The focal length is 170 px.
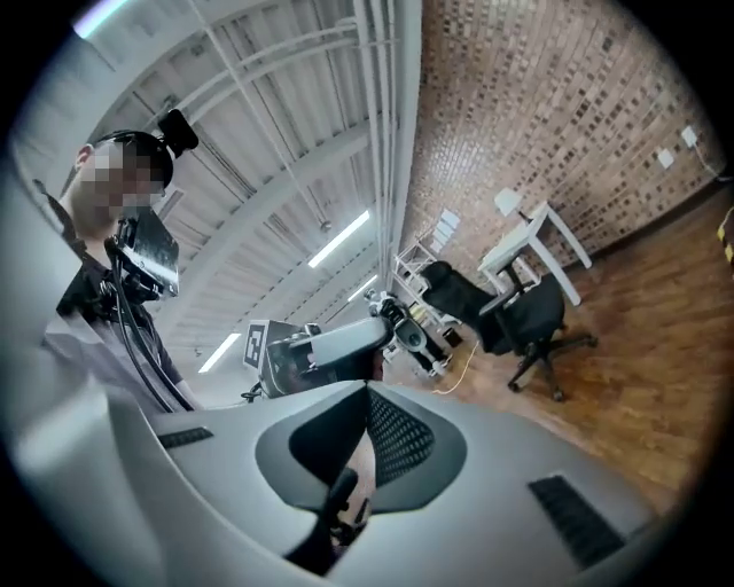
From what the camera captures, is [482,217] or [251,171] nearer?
[251,171]

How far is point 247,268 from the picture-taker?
7.577 feet

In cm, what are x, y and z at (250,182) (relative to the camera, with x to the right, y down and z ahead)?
(-120.7, -114.4, 143.6)

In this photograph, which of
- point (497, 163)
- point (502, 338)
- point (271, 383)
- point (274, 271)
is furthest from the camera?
point (274, 271)

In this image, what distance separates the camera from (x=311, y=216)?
8.090 feet

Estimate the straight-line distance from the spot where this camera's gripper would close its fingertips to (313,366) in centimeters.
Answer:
7.5

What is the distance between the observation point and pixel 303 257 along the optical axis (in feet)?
10.249

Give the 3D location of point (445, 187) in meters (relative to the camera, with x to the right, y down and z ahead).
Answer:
(1.039, -1.356, 1.926)

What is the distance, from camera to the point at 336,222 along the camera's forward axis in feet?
9.854

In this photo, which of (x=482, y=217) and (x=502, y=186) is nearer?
(x=502, y=186)

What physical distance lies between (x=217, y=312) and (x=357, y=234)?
10.454ft

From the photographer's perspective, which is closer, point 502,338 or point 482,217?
point 502,338

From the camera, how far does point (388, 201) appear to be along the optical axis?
9.222 feet

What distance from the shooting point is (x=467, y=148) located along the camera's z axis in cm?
128.4

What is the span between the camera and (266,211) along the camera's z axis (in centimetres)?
155.8

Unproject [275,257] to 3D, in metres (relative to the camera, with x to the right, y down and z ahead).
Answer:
(-1.462, -0.559, 2.602)

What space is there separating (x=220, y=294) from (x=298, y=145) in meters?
2.359

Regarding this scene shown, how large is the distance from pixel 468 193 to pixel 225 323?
4.453 meters

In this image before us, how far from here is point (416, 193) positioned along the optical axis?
2457mm

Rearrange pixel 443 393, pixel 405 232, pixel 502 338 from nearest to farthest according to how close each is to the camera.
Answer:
pixel 502 338 → pixel 443 393 → pixel 405 232

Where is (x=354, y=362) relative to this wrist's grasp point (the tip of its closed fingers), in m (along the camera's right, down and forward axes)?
(-0.004, 0.018, 0.059)

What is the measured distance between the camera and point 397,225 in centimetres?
370.0

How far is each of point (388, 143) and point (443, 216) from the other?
1297 mm

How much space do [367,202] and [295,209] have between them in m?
1.514

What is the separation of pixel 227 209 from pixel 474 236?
306.9cm

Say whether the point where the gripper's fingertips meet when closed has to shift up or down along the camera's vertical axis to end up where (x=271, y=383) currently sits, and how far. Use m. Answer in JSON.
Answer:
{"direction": "down", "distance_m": 0.050}

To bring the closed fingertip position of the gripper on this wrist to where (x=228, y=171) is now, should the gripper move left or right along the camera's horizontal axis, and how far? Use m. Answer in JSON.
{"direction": "left", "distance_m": 1.290}
